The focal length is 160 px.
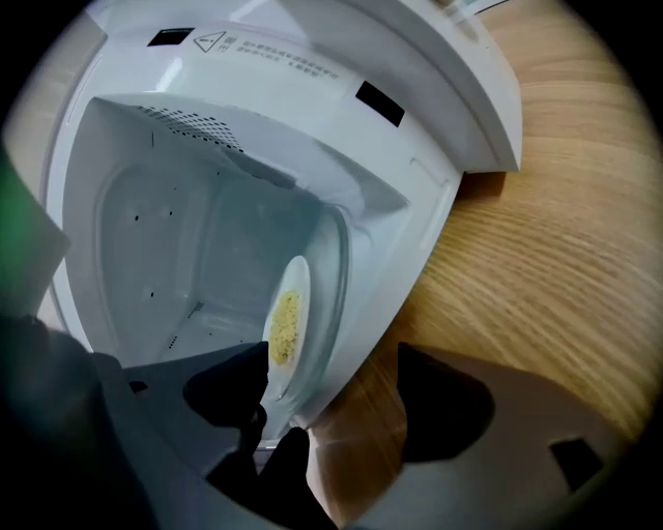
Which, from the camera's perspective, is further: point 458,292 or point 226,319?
point 226,319

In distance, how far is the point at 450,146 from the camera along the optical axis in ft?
0.18

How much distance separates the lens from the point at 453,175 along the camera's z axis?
0.07m

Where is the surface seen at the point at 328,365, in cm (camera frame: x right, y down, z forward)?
(-0.1, 6.0, 8.7)

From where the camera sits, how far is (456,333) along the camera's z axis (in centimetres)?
7.1

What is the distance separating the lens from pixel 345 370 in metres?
0.09

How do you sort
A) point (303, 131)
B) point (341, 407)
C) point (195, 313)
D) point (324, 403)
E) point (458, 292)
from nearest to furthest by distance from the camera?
point (303, 131) → point (458, 292) → point (324, 403) → point (341, 407) → point (195, 313)

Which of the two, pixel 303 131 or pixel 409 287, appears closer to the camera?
pixel 303 131

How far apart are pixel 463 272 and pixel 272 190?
11.56 inches

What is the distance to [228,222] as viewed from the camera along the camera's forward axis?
0.837ft

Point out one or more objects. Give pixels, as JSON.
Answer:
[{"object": "plate", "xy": [299, 274]}, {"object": "table", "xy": [559, 228]}]

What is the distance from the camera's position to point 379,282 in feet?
0.25

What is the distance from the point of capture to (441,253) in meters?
0.09

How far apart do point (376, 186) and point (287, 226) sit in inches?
9.98

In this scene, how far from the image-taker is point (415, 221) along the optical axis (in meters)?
0.07

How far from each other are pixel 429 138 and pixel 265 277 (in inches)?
13.04

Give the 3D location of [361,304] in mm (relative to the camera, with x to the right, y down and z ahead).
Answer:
(16, 20, 81)

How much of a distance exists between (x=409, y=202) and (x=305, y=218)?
24.8 cm
